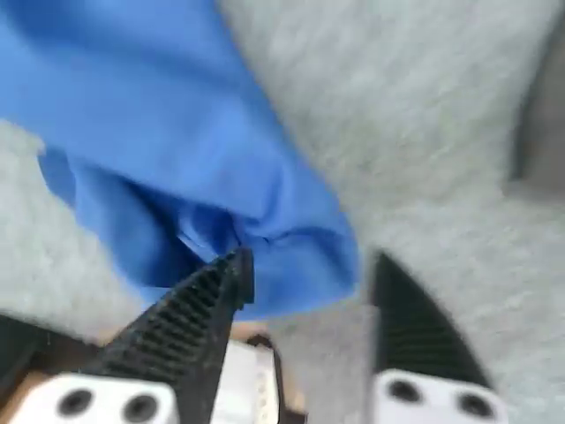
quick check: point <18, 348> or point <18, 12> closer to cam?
point <18, 12>

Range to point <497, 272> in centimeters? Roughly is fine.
21

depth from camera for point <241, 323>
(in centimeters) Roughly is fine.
23

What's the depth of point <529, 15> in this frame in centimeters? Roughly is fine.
16

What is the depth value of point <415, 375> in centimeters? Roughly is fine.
8

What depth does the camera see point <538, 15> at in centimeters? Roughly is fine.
16

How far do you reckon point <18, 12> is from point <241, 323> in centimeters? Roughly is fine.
18

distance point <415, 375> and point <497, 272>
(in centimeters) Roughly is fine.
16

